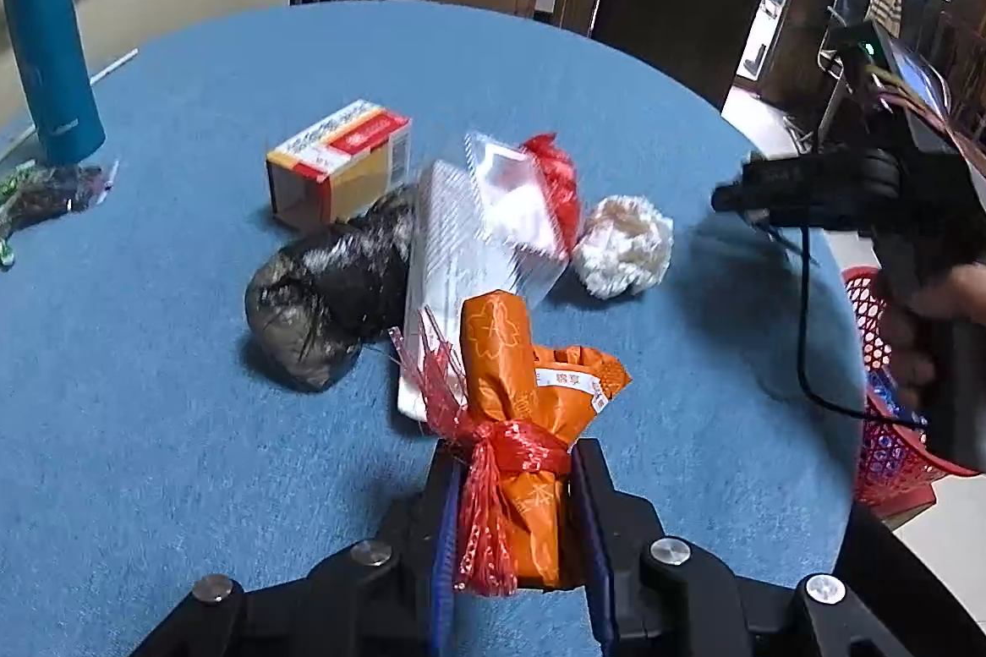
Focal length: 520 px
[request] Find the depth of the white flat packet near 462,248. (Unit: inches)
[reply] ~8.6 in
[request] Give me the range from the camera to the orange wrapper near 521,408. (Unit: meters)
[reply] ~0.101 m
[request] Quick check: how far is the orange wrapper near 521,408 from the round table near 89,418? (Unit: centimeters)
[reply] ~22.1 cm
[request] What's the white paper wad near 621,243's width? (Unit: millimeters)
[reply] ~49 mm
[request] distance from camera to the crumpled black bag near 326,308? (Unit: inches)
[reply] ~8.2 in
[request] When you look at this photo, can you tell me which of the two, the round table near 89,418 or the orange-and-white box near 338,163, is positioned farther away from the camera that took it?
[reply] The orange-and-white box
